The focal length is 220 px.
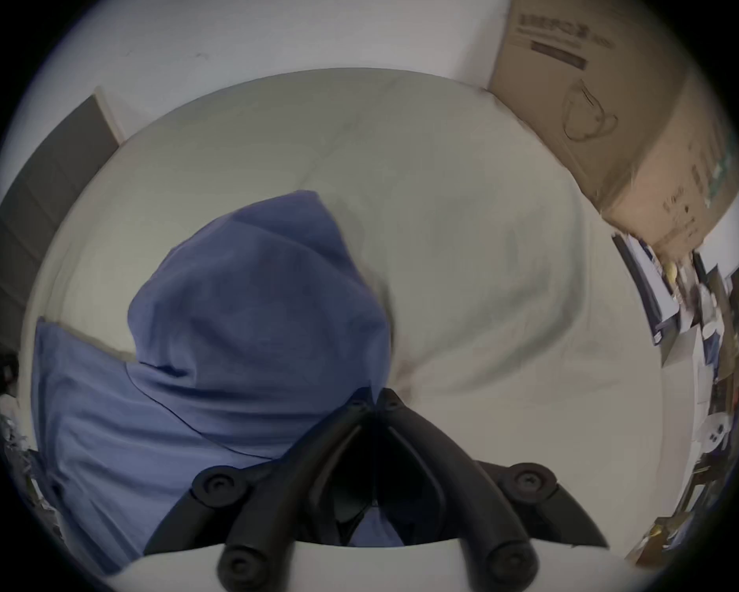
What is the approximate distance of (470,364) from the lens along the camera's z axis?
11.5cm

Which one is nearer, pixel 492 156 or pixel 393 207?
pixel 393 207

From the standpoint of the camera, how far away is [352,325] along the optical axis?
11.6 centimetres

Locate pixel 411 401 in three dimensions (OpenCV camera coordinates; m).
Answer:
(0.021, 0.053, 0.105)

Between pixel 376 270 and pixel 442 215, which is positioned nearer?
pixel 376 270

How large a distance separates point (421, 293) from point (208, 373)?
0.131m

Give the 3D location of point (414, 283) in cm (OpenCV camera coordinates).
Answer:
(2.7, -0.8, 13.4)

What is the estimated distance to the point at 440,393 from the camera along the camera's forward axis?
0.352 ft

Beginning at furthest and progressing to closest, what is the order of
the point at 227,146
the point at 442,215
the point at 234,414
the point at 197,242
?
1. the point at 227,146
2. the point at 442,215
3. the point at 197,242
4. the point at 234,414

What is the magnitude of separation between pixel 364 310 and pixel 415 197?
10.8 centimetres

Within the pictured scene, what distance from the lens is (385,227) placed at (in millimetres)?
151

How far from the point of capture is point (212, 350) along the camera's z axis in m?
0.104

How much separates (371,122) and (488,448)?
0.344m

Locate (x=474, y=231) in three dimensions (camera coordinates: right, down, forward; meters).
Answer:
(0.082, -0.051, 0.158)

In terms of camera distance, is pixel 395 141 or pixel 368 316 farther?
pixel 395 141

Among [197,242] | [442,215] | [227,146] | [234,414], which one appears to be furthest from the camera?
[227,146]

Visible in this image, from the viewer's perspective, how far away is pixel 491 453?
94mm

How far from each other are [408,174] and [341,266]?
11.7 cm

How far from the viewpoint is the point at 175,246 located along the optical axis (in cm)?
13.6

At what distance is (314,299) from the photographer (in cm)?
12.1

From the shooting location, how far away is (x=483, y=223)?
16.3cm

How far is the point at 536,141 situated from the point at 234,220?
1.762 ft

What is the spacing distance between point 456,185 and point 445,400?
0.588 ft
